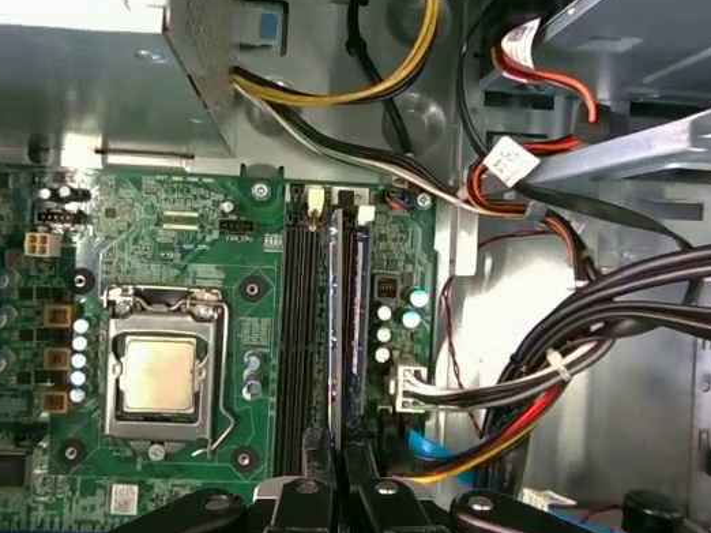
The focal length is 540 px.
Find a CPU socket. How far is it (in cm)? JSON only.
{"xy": [166, 333], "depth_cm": 23.2}
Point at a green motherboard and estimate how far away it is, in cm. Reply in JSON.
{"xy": [22, 266], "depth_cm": 23.3}
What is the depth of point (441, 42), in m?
0.25
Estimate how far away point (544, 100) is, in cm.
25.0
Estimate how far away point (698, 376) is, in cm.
26.6
